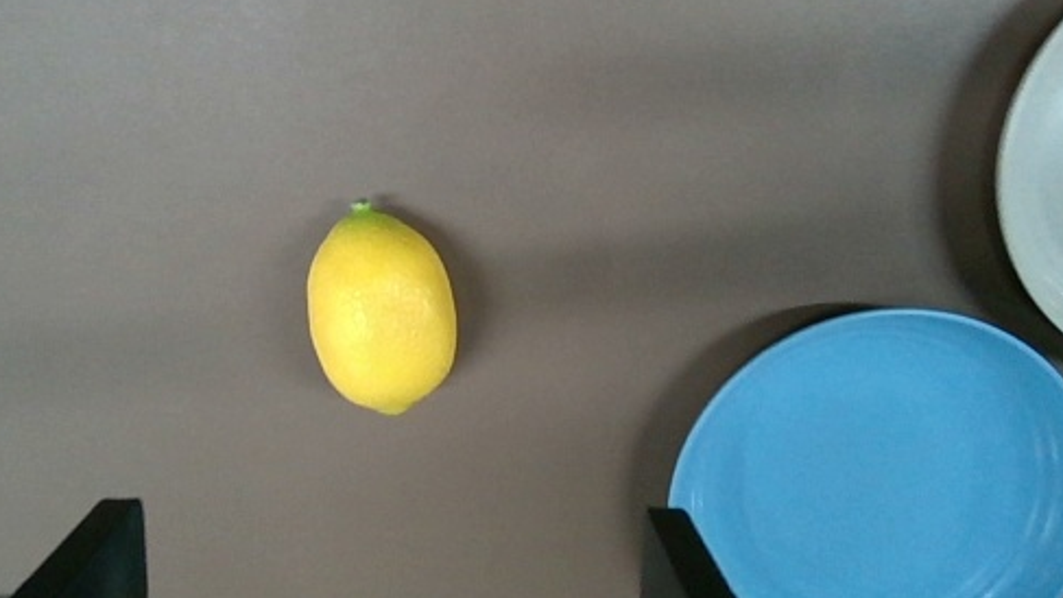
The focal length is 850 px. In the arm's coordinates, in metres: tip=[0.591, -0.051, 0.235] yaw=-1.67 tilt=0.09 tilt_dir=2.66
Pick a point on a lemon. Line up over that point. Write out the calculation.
Lemon: at (380, 300)
Going straight down, the gripper lands at: (439, 297)
Error right in the picture ≈ -0.022 m
Error up in the picture ≈ 0.002 m
Picture right, in the arm's axes = (cos(yaw), sin(yaw)) = (cos(-1.67), sin(-1.67)) = (-0.099, -0.995)
Picture up, in the arm's axes = (-sin(yaw), cos(yaw)) = (0.995, -0.099)
Move = error right × picture right + error up × picture up = -0.022 × (-0.099, -0.995) + 0.002 × (0.995, -0.099) = (0.004, 0.022) m
New position = tip + move = (0.591, -0.051) + (0.004, 0.022) = (0.595, -0.029) m
Distance to move = √(0.004² + 0.022²) = 0.022 m
Lined up to begin with (within 0.02 m)? 0.022 ≥ 0.02, so no
